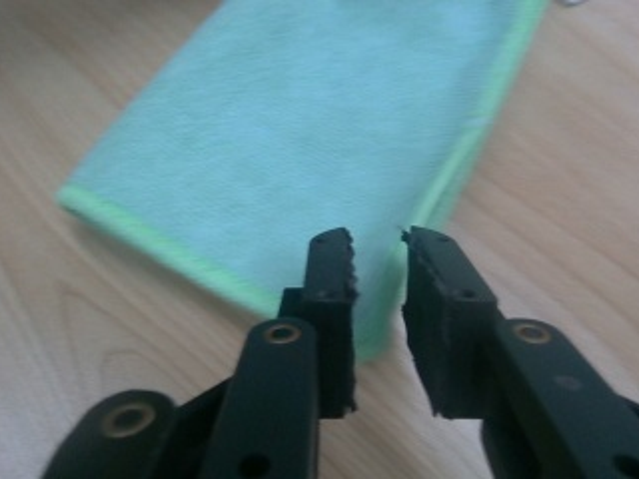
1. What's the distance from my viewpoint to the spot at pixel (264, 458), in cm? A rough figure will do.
5
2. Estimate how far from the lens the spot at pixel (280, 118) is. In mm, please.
169
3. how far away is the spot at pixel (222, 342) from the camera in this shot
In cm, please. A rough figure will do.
14
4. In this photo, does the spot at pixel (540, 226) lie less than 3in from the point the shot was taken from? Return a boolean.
False
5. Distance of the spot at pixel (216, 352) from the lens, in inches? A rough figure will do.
5
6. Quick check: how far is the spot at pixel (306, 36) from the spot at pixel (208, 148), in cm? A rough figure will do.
7
